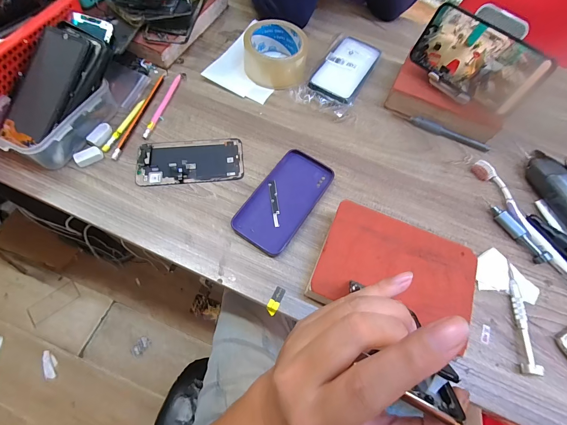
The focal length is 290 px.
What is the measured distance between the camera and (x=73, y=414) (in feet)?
2.84

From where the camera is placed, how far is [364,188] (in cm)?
39.1

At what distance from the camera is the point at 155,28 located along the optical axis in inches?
17.39

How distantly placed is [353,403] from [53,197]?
1.322 feet

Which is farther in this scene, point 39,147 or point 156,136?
point 156,136

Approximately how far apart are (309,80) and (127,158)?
0.29m

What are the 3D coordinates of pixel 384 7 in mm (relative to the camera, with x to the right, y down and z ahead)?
(188, -381, 534)

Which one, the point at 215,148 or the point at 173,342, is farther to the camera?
the point at 173,342

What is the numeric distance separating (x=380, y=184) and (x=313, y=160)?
98 millimetres

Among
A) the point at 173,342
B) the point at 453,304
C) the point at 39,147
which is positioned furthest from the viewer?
the point at 173,342

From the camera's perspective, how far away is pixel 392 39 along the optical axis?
53.1cm

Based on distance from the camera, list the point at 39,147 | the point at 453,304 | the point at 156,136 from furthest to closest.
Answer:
the point at 156,136
the point at 39,147
the point at 453,304

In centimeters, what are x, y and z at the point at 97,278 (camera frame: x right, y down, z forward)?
(-66.4, 23.5, 102.7)

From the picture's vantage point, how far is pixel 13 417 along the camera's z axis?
850 millimetres

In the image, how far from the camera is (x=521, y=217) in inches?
14.56

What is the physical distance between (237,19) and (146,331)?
94.9cm

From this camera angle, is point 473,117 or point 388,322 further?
point 473,117

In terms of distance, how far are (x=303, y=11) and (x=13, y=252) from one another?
99.7 cm

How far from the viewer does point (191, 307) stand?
1.01m

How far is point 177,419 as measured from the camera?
0.47 metres

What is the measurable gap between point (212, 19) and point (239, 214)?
1.248 ft

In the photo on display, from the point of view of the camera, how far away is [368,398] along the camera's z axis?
0.435 ft

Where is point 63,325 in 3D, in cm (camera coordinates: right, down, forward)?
(-73.6, 37.9, 96.5)
